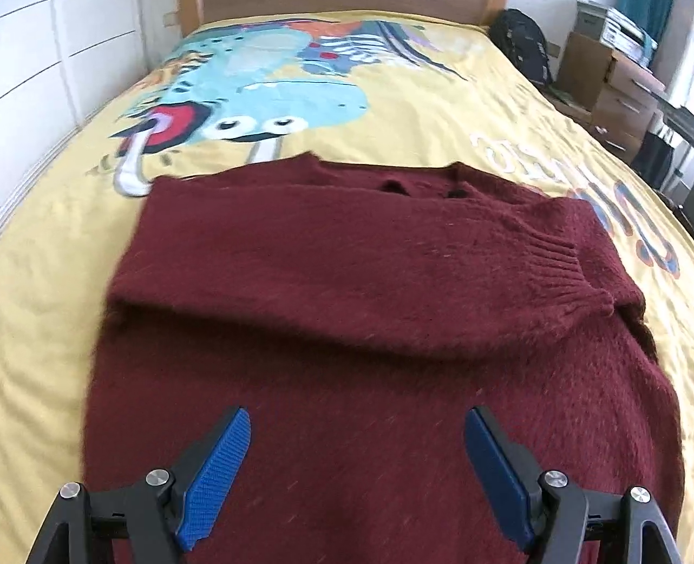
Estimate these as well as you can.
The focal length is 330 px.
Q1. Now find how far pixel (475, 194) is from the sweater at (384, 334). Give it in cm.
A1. The Euclidean distance from the sweater at (384, 334) to pixel (475, 194) measures 21.4 centimetres.

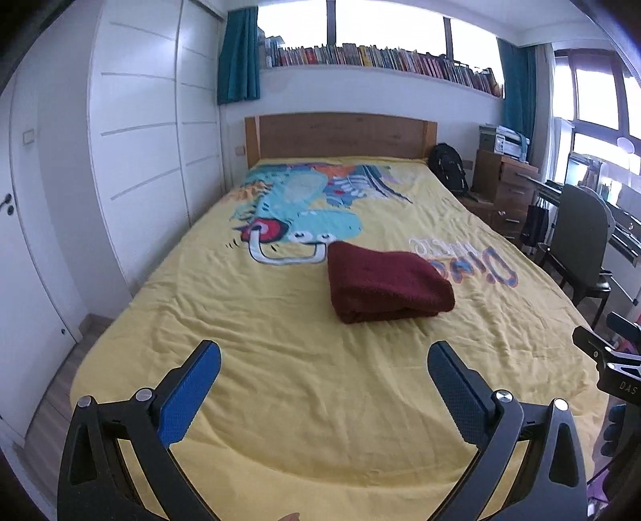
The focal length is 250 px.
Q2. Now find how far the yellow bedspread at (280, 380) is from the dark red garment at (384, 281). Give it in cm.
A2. The Euclidean distance from the dark red garment at (384, 281) to the yellow bedspread at (280, 380) measures 28.3 centimetres.

